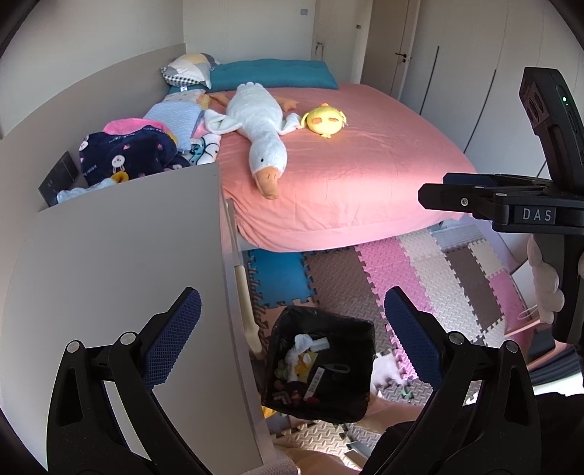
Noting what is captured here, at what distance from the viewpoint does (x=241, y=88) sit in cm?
102.3

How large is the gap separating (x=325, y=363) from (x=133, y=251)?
80.0 centimetres

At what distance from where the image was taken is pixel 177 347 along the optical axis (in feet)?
0.26

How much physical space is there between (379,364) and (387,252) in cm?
61.3

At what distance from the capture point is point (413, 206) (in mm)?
1018

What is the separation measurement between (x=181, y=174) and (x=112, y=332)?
0.884 ft

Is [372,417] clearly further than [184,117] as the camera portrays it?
No

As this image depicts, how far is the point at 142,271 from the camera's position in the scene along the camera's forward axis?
0.23 metres

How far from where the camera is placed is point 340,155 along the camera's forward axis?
36.51 inches

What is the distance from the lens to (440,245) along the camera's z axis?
4.026ft

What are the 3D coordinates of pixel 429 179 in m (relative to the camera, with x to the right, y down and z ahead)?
(0.679, -0.281, 0.948)

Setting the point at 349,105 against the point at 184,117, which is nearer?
the point at 184,117

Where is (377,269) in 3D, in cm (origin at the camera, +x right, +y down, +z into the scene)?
(44.6, 16.5, 111.6)

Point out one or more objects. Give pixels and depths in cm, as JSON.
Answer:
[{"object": "white cabinet", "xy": [120, 274], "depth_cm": 22.0}, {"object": "black-lined trash bin", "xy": [320, 362], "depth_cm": 79.2}, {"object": "yellow chick plush", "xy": [324, 118], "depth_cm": 98.2}, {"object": "pink bed", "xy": [348, 174], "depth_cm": 87.0}, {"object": "goose plush", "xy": [256, 122], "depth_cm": 86.6}]

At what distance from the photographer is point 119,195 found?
30.6cm

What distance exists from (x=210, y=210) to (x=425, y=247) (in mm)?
1307

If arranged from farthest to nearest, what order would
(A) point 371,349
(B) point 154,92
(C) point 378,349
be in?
1. (B) point 154,92
2. (C) point 378,349
3. (A) point 371,349

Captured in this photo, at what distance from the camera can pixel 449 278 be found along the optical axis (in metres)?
1.07
